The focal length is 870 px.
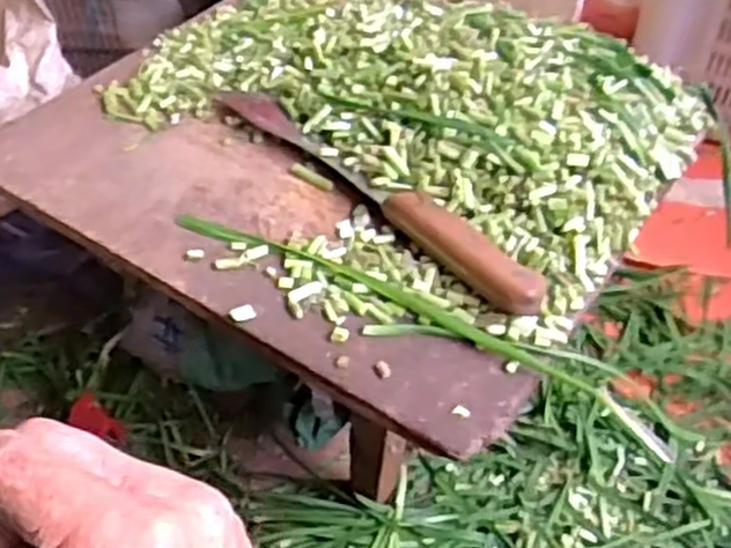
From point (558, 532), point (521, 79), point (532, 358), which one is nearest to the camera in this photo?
point (532, 358)

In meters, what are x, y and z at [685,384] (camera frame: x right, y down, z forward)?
(0.332, 0.115, 0.923)

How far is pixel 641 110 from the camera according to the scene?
0.623 m

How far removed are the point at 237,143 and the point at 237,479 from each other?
1.211 ft

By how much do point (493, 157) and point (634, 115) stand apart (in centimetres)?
11.3

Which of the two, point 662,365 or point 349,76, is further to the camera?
point 662,365

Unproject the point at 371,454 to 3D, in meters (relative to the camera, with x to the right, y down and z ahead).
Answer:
(0.005, 0.155, 0.743)

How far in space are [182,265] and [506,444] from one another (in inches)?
17.56

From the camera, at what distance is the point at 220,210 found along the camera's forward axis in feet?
1.883

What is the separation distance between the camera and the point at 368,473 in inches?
29.89

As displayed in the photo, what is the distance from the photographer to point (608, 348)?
954 millimetres

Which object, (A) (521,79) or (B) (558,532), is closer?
(A) (521,79)

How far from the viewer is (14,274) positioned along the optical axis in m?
1.014

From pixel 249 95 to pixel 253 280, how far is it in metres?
0.179

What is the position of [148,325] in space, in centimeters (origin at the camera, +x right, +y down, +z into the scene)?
(-21.6, 5.1, 85.4)

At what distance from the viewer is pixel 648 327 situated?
3.177 feet

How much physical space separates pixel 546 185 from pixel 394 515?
364 mm

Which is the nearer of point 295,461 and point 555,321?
point 555,321

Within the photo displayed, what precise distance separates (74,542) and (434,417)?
302 mm

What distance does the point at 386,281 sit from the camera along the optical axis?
0.534 metres

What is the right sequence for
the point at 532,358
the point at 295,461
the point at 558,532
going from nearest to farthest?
the point at 532,358
the point at 558,532
the point at 295,461

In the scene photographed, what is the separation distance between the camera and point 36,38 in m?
0.855

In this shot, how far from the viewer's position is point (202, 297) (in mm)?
525
